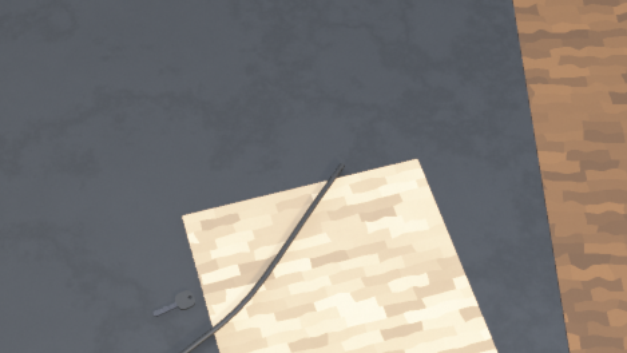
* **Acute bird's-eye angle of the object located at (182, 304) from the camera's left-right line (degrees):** 28
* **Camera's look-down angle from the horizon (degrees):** 58
